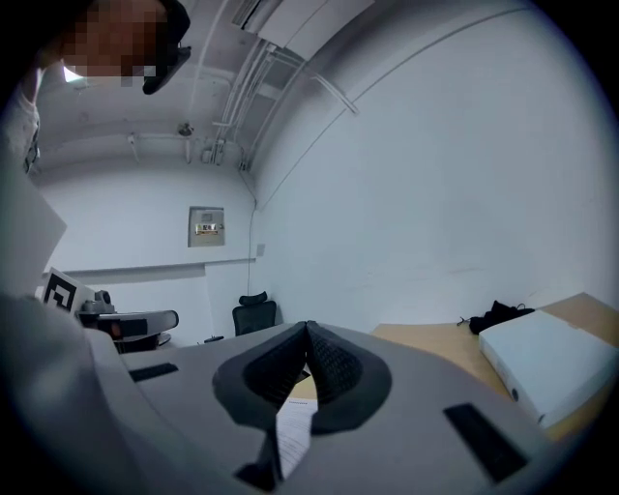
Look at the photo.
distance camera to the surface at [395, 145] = 0.58 m.
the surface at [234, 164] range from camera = 1.98 m.
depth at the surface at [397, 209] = 0.62 m.
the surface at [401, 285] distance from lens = 0.62 m.
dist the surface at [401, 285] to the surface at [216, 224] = 2.02 m.
